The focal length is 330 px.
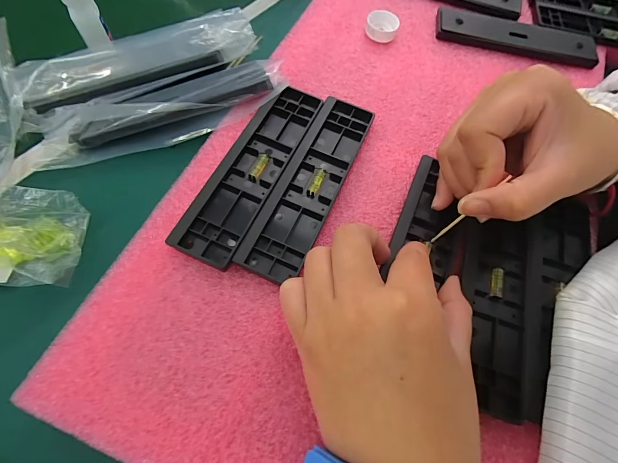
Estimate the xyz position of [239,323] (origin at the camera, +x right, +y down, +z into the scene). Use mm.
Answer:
(-42, 55, 196)

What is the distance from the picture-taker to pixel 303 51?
30.2 cm

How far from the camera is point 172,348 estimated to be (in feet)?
0.614

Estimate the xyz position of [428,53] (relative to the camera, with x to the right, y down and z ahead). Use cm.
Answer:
(11.6, -17.3, 31.8)

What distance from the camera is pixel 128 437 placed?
0.168 m

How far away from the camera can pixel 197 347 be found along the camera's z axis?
189mm

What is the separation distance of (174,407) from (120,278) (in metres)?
0.083

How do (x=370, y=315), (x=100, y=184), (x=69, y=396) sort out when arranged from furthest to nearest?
(x=100, y=184)
(x=69, y=396)
(x=370, y=315)

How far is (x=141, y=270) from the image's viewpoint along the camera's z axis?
204 mm

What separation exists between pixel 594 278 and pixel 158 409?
26.9 centimetres

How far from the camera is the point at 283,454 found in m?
0.171

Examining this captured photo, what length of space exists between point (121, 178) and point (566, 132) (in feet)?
0.968

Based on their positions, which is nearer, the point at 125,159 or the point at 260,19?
the point at 125,159

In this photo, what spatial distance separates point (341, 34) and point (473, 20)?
13.9 cm

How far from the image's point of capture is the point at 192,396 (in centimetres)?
17.8

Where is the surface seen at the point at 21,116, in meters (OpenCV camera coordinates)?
(-0.229, -0.092, 0.261)

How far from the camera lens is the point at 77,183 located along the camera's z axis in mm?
243

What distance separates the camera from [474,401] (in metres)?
0.144

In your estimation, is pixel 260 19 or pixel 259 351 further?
pixel 260 19

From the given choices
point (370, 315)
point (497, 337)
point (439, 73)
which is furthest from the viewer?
point (439, 73)

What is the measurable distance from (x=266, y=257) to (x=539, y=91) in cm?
17.8

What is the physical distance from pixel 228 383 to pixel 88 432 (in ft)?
0.234

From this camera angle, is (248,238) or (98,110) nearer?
(248,238)
